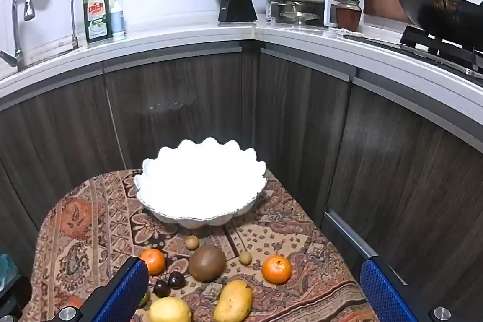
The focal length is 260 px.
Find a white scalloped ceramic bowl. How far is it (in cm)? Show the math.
Position in the image: (209, 182)
Endpoints: (137, 190), (263, 175)
Size in the image = sqrt((263 - 137)**2 + (190 - 175)**2) = 127 px
Physical size ~ 27.3 cm
Depth = focal length * physical size / size in the image = 260 * 27.3 / 127 = 55.9 cm
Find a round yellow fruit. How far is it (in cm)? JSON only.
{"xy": [170, 315], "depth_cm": 30.9}
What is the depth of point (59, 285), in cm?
35.3
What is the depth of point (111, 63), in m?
0.54
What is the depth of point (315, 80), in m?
0.52
